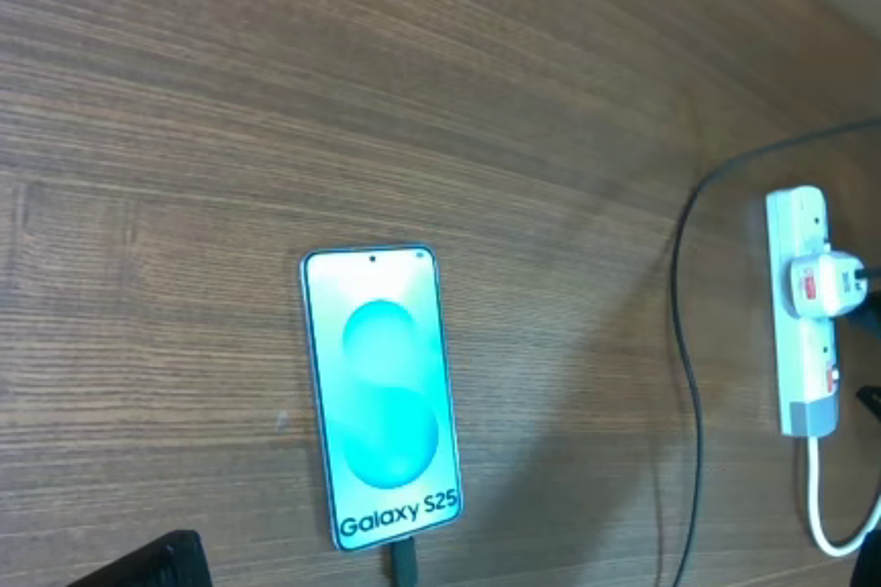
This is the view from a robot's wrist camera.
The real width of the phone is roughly 69 millimeters.
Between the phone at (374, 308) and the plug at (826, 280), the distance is 349 millimeters.
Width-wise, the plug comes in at 59 millimeters.
